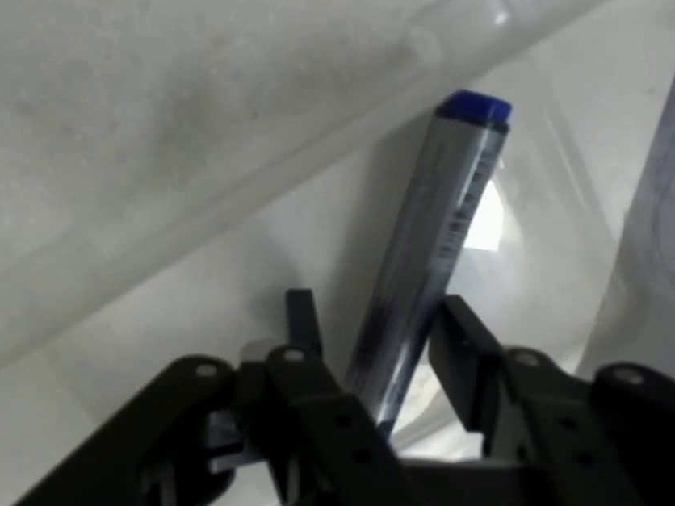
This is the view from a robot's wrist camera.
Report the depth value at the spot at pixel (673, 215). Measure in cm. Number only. 19.1
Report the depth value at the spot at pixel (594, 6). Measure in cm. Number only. 16.8
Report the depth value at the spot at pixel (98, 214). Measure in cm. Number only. 15.5
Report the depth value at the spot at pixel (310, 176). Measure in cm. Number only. 16.4
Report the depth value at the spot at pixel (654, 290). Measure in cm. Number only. 19.7
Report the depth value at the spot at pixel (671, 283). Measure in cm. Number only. 19.7
